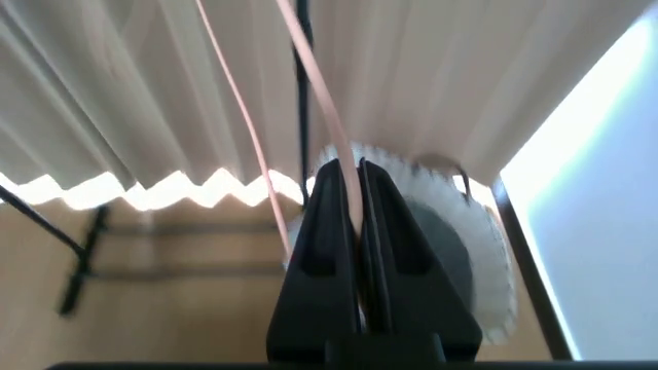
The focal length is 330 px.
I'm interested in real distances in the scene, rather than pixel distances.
range pixel (386, 117) to pixel (208, 289): 76 cm
pixel (555, 174) depth estimate: 98 cm
more remote of pixel (330, 45) and pixel (386, 117): Pixel (386, 117)
nearest pick (pixel (203, 62), pixel (287, 138)): Pixel (203, 62)
